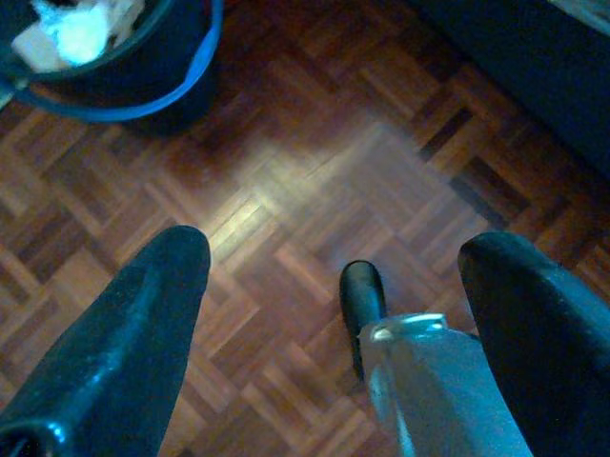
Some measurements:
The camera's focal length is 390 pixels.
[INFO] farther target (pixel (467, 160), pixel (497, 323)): pixel (467, 160)
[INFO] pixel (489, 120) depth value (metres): 0.67
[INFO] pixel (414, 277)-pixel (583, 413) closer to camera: pixel (583, 413)
